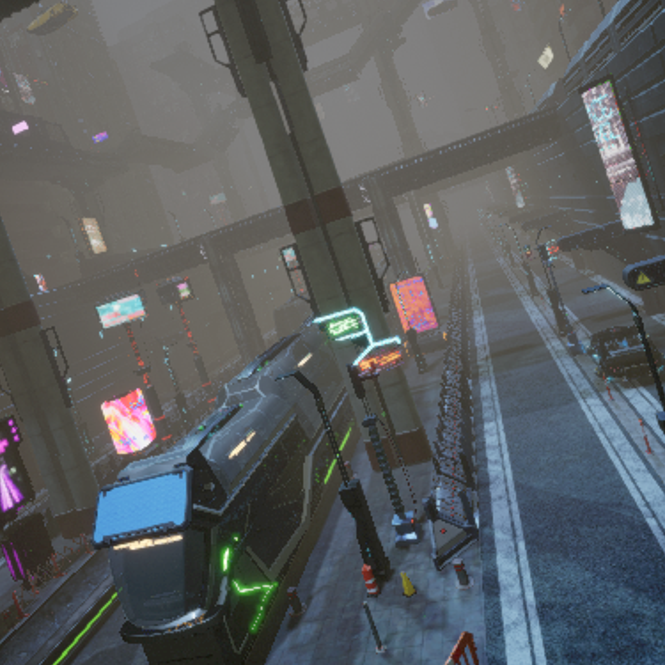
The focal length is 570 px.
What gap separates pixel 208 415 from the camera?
35563 mm

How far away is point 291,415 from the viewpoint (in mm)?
19451

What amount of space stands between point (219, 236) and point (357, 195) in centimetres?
1104

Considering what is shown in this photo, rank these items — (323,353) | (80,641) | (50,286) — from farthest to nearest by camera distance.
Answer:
(50,286) > (323,353) > (80,641)

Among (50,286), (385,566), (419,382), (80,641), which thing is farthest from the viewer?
(50,286)

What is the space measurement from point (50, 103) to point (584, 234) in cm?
6566

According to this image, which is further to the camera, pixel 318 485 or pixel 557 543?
pixel 318 485

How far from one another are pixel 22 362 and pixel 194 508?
15342mm

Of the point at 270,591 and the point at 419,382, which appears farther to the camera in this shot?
the point at 419,382

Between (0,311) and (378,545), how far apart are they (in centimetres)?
1837

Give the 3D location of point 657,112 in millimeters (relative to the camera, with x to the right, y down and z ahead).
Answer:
(11782, -8048, 19933)

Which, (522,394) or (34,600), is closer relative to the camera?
(34,600)

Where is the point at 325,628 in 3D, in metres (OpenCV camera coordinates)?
(-0.18, 6.78, 14.18)

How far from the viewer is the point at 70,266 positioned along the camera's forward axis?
62653mm

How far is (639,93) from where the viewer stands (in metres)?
21.3

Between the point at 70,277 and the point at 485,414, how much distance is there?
53280 mm

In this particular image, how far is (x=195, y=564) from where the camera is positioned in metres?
14.9

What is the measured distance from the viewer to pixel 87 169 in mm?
54954

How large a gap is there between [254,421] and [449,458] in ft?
22.9

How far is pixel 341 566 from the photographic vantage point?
16.4 m

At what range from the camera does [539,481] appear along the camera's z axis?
17134mm

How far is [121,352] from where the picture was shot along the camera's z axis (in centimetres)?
5066

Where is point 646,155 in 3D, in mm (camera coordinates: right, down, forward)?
(12534, -7166, 22134)
